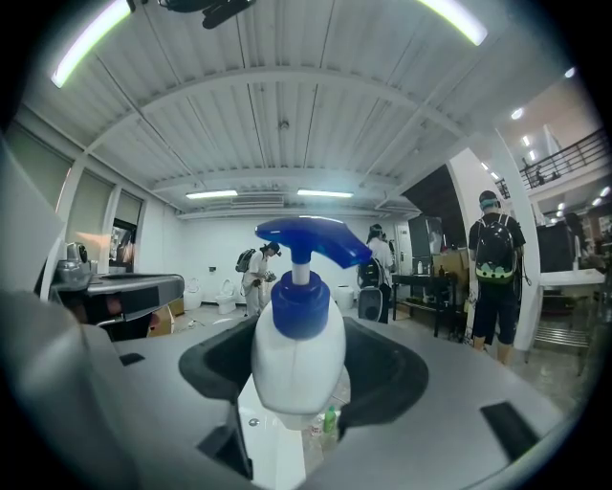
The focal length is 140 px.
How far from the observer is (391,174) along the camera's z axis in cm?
254.0

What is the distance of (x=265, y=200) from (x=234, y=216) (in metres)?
1.238

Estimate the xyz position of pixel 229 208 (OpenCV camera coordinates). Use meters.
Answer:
(-1.904, -1.008, 3.409)

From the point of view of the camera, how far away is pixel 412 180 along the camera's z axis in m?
2.290

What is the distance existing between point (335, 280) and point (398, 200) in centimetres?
274.4

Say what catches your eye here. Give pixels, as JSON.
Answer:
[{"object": "bottle", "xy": [297, 354]}]

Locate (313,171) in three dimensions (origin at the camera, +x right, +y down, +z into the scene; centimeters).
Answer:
(16.7, -137.7, 245.0)

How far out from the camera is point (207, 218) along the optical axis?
366.6cm

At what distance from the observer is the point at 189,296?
2920 mm

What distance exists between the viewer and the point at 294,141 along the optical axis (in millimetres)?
1812

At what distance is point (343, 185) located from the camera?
2979 millimetres

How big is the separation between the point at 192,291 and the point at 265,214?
9.278 ft

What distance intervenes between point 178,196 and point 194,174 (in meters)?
1.471

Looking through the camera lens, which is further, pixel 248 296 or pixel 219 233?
pixel 219 233

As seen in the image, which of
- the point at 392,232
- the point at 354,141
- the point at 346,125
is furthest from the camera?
the point at 392,232

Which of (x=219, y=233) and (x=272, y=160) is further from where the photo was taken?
(x=219, y=233)

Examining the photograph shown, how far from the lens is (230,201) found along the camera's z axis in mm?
3088

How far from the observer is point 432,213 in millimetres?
2743
